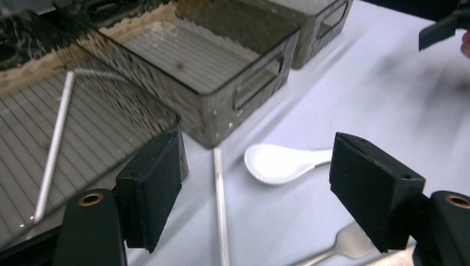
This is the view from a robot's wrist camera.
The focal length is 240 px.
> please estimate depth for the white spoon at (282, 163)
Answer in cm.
Around 23.4 cm.
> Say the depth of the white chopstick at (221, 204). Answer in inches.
Estimated at 8.4 in.
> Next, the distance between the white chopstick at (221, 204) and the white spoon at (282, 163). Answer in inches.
Roughly 2.8 in in a straight line.
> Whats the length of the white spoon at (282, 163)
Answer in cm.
around 6.8 cm
